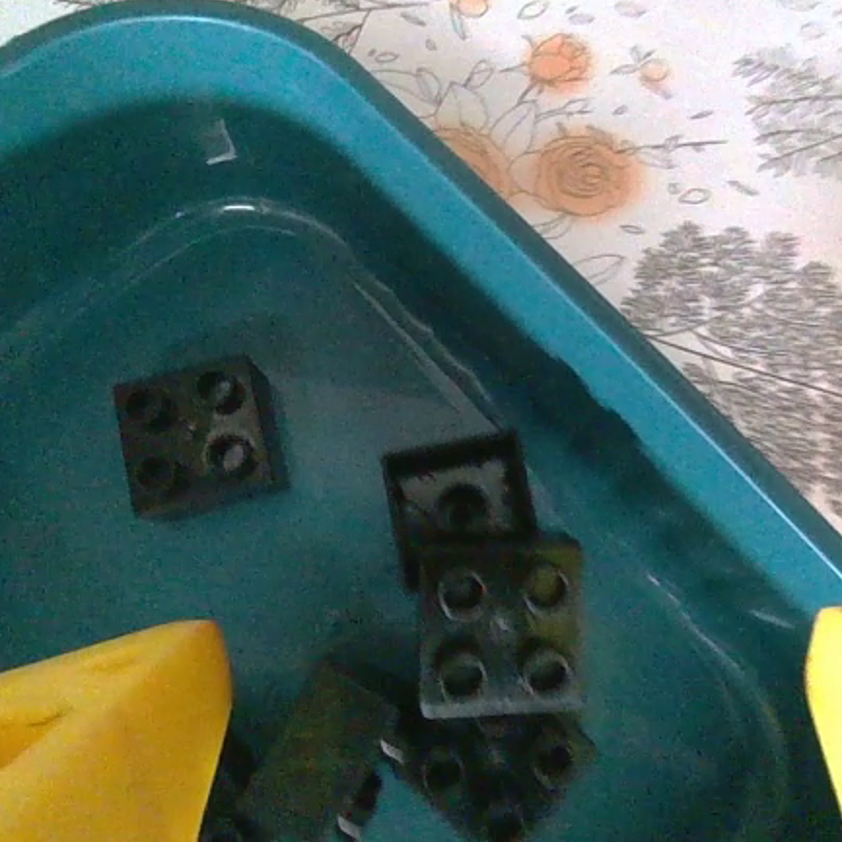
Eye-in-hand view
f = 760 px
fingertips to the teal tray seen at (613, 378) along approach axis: 64 mm
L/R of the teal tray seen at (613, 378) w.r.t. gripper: right
